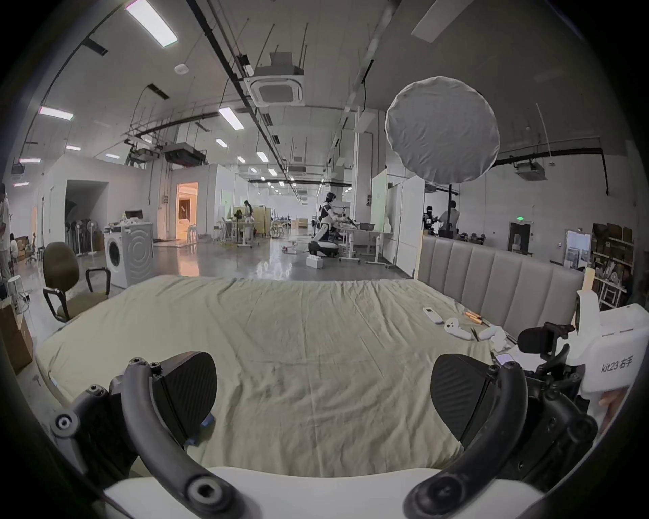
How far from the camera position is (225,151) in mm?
6427

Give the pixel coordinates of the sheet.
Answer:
[317, 334]

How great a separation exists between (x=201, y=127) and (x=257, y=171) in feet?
9.928

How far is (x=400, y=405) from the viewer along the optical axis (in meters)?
0.347

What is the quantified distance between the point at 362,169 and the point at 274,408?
21.803 feet

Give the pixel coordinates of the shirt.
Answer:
(207, 420)

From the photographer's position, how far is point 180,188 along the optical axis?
587.2 centimetres

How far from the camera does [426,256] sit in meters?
1.241

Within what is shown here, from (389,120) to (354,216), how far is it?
507.5 centimetres

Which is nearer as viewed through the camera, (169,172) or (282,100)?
(282,100)

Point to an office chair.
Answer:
[63, 276]

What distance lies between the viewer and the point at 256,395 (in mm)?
358

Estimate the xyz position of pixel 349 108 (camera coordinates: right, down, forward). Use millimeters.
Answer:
(766, -4683, 4726)

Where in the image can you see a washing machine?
[128, 253]

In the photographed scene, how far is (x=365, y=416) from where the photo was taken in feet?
1.064

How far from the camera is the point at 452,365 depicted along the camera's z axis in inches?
2.84

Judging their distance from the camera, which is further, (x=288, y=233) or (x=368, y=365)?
(x=288, y=233)

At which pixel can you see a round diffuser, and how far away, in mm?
[441, 130], 948 mm

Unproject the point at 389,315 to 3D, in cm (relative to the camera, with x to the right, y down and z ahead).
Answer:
(29.4, 24.9, 81.6)

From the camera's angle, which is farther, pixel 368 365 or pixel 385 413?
pixel 368 365

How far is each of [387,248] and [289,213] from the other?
4342 millimetres

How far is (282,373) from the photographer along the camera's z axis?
0.445m
